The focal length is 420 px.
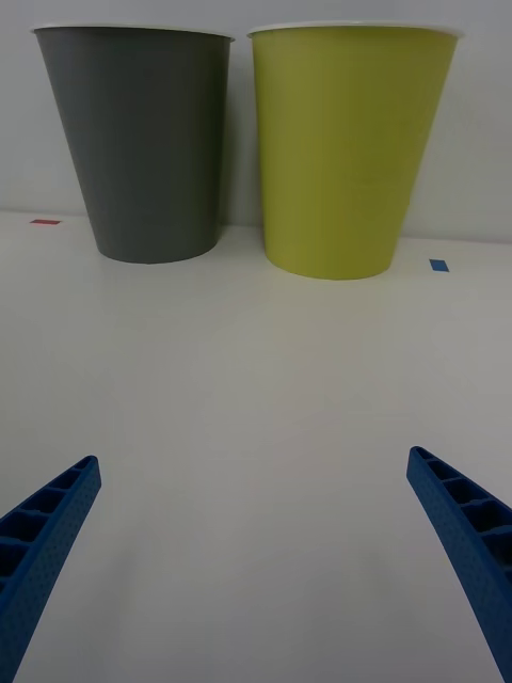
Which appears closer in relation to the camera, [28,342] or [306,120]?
[28,342]

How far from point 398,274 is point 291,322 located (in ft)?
0.57

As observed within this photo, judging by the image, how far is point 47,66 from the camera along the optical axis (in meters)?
0.41

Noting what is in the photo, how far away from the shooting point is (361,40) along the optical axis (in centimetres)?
33.6

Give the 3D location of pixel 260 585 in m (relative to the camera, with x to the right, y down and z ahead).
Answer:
(0.003, 0.110, 0.189)

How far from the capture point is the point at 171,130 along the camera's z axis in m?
0.42

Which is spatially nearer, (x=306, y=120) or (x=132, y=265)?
(x=306, y=120)

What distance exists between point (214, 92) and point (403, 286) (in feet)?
0.95

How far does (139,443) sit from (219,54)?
1.275 feet

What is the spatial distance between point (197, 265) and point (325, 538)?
0.36m

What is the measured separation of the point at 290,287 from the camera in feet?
1.49

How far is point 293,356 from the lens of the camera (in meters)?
0.34

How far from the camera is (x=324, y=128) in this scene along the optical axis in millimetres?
383

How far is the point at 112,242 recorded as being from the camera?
1.621 feet

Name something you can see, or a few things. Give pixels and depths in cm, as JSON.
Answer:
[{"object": "light green bin", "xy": [341, 151], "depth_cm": 39.2}, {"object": "gray bin", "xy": [144, 140], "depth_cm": 41.8}]

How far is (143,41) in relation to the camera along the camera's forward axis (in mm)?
364

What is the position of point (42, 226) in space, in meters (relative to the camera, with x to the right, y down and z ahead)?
(-0.314, -0.171, 0.614)

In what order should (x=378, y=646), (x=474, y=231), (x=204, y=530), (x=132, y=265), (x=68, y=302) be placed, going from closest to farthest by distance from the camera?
(x=378, y=646) → (x=204, y=530) → (x=68, y=302) → (x=132, y=265) → (x=474, y=231)
